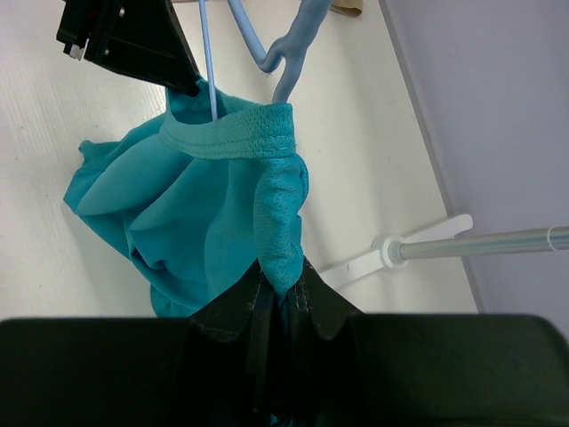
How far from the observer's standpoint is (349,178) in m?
0.551

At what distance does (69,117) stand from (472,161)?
1.983ft

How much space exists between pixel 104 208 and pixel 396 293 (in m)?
0.443

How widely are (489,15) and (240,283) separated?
0.597 metres

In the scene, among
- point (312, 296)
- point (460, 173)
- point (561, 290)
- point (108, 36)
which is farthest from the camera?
point (460, 173)

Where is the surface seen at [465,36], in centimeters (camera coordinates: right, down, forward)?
(28.9, -27.6, 54.3)

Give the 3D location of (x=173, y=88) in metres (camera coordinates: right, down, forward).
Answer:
(-0.086, -0.099, 0.279)

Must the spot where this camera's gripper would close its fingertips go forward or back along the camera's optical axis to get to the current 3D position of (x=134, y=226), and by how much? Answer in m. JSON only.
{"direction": "forward", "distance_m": 0.188}

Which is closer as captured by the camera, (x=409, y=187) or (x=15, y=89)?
(x=15, y=89)

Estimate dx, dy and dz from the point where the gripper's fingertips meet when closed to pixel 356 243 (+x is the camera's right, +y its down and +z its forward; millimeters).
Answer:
(115, 27, 393)

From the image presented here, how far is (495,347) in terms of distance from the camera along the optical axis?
31 millimetres

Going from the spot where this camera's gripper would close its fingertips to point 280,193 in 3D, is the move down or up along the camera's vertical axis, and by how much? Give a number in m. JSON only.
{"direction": "up", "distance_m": 0.026}

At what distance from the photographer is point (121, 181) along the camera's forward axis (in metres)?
0.315

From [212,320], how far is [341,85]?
55.0 centimetres

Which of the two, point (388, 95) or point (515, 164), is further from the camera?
point (388, 95)

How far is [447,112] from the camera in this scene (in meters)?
0.608

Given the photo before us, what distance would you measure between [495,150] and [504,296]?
0.857 feet

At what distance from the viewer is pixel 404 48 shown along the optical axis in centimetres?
63.8

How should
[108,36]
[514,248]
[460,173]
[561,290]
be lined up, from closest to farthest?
[108,36] → [514,248] → [561,290] → [460,173]

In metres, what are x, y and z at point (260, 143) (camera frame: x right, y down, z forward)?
(-0.006, -0.020, 0.104)

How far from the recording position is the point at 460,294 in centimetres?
62.1

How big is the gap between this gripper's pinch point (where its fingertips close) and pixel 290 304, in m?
0.058

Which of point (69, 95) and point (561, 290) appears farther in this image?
point (561, 290)

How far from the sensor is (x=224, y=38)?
1.611 feet

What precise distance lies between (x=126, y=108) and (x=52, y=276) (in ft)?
0.696

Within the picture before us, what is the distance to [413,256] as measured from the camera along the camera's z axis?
50.0 centimetres

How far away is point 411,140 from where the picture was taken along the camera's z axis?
613 mm
